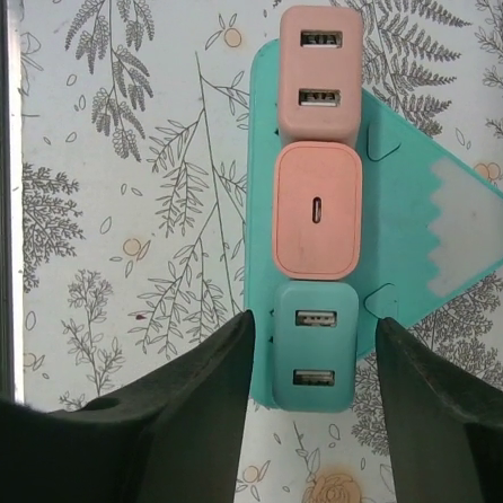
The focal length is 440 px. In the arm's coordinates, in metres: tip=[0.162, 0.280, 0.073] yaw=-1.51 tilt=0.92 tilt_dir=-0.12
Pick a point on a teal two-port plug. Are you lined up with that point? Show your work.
Teal two-port plug: at (315, 344)
Going straight down, the gripper lands at: (313, 325)
Gap right in the image ≈ -0.003 m
Gap up in the image ≈ -0.004 m
Image right, in the arm's axes = (cos(yaw), sin(yaw)) = (cos(-1.51), sin(-1.51)) = (0.061, -0.998)
Image up, in the arm's axes = (-sin(yaw), cos(yaw)) = (0.998, 0.061)
Move = gap right × image right + gap up × image up = -0.003 × (0.061, -0.998) + (-0.004) × (0.998, 0.061) = (-0.004, 0.003) m
Target = tip + move = (0.162, 0.280) + (-0.004, 0.003) = (0.158, 0.283) m
Distance to move = √((-0.004)² + 0.003²) = 0.005 m
Lined up (within 0.02 m)? 0.005 < 0.02, so yes
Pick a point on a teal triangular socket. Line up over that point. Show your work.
Teal triangular socket: at (464, 226)
Going straight down, the gripper lands at: (313, 325)
Gap right in the image ≈ 0.067 m
Gap up in the image ≈ 0.038 m
Image right, in the arm's axes = (cos(yaw), sin(yaw)) = (cos(-1.51), sin(-1.51)) = (0.061, -0.998)
Image up, in the arm's axes = (-sin(yaw), cos(yaw)) = (0.998, 0.061)
Move = gap right × image right + gap up × image up = 0.067 × (0.061, -0.998) + 0.038 × (0.998, 0.061) = (0.042, -0.065) m
Target = tip + move = (0.162, 0.280) + (0.042, -0.065) = (0.204, 0.215) m
Distance to move = √(0.042² + (-0.065)²) = 0.077 m
Already lined up (within 0.02 m)? 0.077 ≥ 0.02, so no
